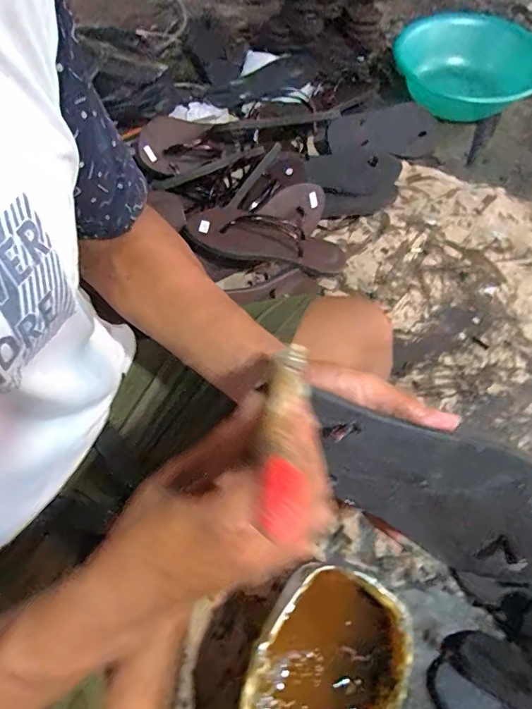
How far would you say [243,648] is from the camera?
1.644 ft

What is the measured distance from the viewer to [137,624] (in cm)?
23.8

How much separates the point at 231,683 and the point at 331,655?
0.12 m

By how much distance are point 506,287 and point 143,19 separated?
127.4 cm

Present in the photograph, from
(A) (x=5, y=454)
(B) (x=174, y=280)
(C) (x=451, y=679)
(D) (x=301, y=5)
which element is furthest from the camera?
(D) (x=301, y=5)

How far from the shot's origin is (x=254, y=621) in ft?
1.69

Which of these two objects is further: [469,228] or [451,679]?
[469,228]

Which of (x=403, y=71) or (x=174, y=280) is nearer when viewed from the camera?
(x=174, y=280)

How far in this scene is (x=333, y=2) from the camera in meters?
0.97

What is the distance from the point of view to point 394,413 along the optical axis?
0.30m

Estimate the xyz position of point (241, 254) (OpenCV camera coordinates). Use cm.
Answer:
(-3.6, -15.0, 65.9)

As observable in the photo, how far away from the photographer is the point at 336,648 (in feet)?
1.50

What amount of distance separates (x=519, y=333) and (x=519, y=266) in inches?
5.61

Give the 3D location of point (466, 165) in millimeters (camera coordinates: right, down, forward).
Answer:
(433, -410, 955)

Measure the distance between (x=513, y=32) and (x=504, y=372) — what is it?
0.78 meters

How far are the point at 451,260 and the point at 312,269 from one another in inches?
11.39

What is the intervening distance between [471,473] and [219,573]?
175 mm

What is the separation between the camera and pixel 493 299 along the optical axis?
0.76 m

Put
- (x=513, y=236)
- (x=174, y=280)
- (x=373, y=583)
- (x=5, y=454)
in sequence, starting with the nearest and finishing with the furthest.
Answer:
(x=5, y=454) < (x=174, y=280) < (x=373, y=583) < (x=513, y=236)

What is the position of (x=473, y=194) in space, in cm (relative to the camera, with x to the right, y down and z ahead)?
(40.6, -31.4, 86.2)

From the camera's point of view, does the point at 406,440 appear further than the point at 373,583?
No

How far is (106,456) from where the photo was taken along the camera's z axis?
43.2cm

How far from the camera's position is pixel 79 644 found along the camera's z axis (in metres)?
0.22
